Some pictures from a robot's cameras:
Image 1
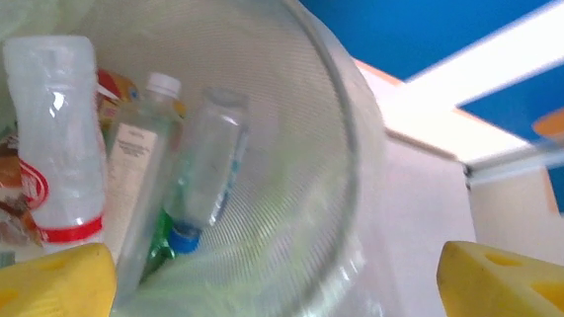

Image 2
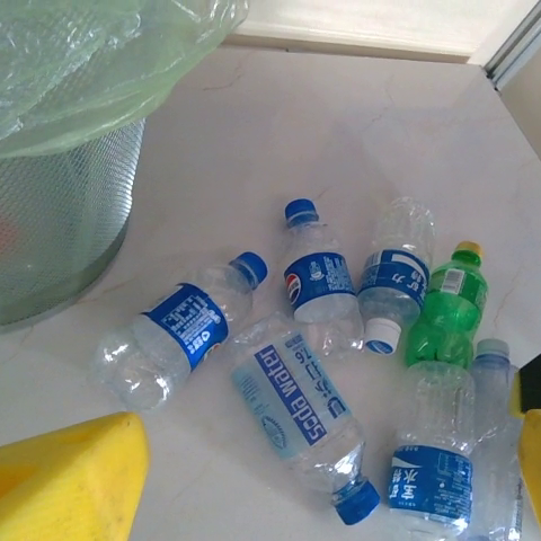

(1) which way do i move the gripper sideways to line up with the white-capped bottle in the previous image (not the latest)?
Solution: Left.
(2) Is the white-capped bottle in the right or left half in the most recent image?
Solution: Right.
